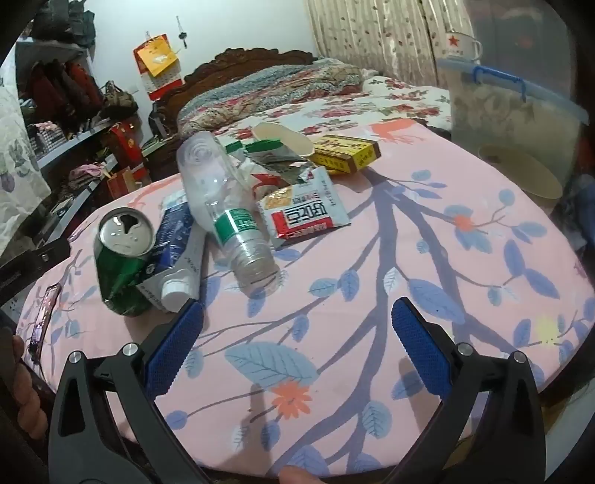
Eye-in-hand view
How far is the spot at x=173, y=75 from where the picture was taken? Use a full sentence.
=> The estimated depth of the spot at x=173, y=75 from the camera is 1.582 m.
How far off is the spot at x=126, y=201 from whoever took this picture? Use a full sentence.
=> The camera is separated from the spot at x=126, y=201 by 0.500 m.
Note to self: check how much farther the spot at x=337, y=47 is from the camera than the spot at x=443, y=86. Use a full sentence.
=> In this image, the spot at x=337, y=47 is behind the spot at x=443, y=86 by roughly 0.628 m.
closer one? the spot at x=251, y=73 / the spot at x=459, y=73
Use a full sentence.
=> For the spot at x=251, y=73 versus the spot at x=459, y=73, closer to the camera is the spot at x=459, y=73.
camera to the spot at x=442, y=293 distance pls
Use a full sentence.
=> Seen from the camera, the spot at x=442, y=293 lies at a depth of 0.156 m.
Distance from the spot at x=173, y=75 to the spot at x=251, y=73? Use a full sentence.
=> In the real scene, the spot at x=251, y=73 and the spot at x=173, y=75 are separated by 0.809 m, point to point.
Calculate the distance from the spot at x=442, y=293 to the spot at x=459, y=73. Use a full sentence.
=> Between the spot at x=442, y=293 and the spot at x=459, y=73, the distance is 0.631 m.
